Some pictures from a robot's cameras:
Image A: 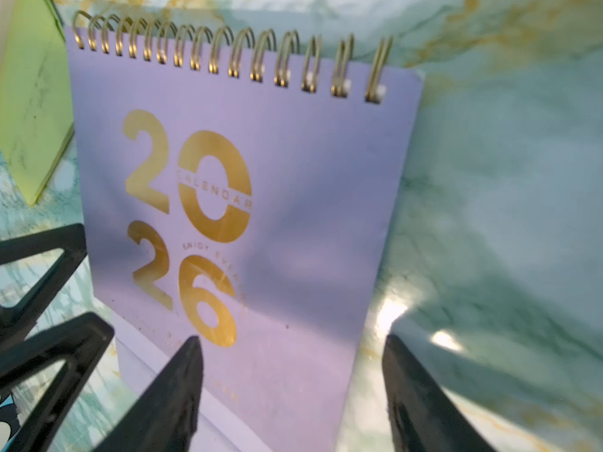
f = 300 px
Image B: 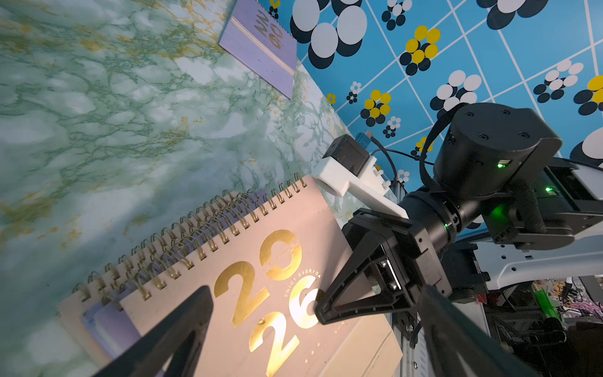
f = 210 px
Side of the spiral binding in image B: left.
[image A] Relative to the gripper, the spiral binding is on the left.
